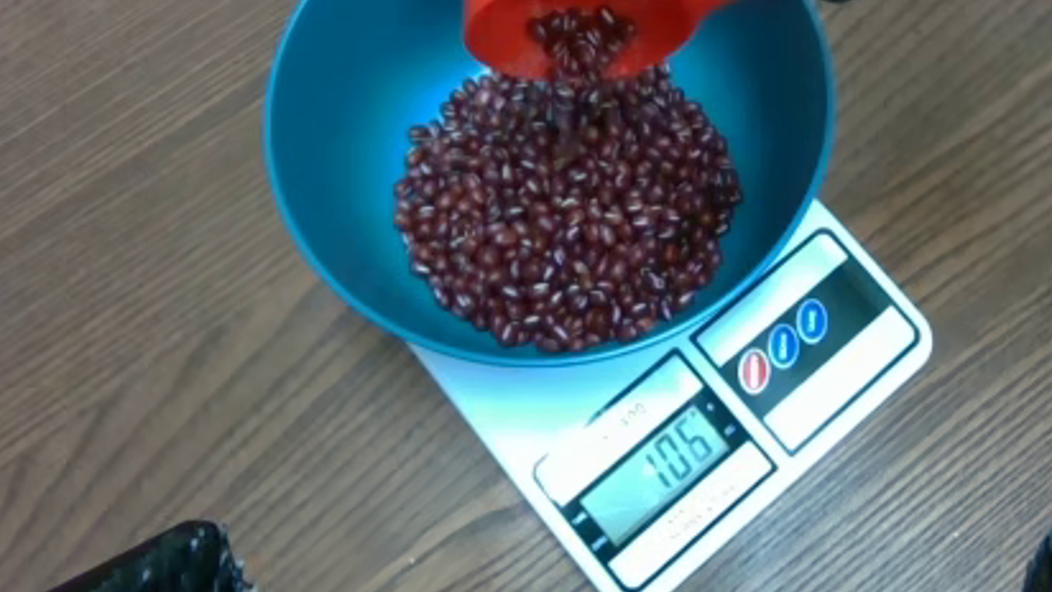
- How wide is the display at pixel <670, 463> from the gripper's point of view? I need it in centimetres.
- 2 centimetres
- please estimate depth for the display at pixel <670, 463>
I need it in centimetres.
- 29 centimetres
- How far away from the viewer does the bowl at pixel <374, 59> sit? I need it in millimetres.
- 284 millimetres
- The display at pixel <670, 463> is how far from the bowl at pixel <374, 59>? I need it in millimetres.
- 173 millimetres
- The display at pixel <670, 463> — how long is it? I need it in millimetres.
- 51 millimetres
